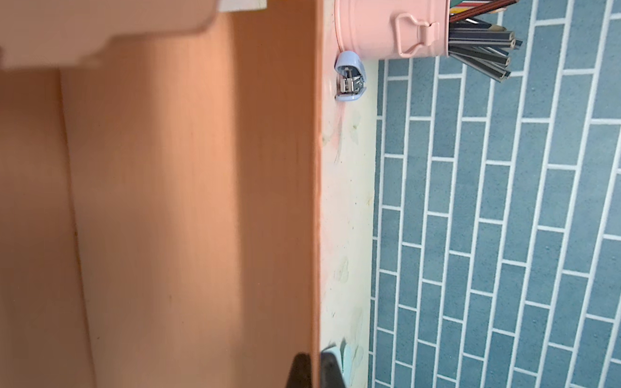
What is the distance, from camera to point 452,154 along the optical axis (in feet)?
1.800

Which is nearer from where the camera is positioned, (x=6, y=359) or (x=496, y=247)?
(x=6, y=359)

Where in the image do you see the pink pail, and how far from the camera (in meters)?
(384, 16), 0.332 meters

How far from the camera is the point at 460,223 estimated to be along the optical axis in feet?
1.871

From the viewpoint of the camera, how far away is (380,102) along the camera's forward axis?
0.581 metres

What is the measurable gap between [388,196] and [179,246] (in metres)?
0.525

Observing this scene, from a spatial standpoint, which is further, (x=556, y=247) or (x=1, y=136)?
(x=556, y=247)

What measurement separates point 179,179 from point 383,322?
2.129 ft

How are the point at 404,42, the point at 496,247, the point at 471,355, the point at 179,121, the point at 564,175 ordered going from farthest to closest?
the point at 471,355, the point at 496,247, the point at 564,175, the point at 404,42, the point at 179,121

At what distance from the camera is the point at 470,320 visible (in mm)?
604

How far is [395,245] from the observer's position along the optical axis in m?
0.633

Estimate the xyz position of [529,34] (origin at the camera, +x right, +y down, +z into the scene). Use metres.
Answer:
(0.321, -0.220, 0.465)

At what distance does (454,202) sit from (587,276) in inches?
8.57

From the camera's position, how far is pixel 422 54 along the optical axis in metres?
0.354

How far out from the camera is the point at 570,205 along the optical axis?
0.493 metres

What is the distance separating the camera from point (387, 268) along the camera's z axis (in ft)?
2.135

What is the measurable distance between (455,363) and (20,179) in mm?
718

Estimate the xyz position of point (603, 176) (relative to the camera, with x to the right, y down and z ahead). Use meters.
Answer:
(0.427, -0.026, 0.468)
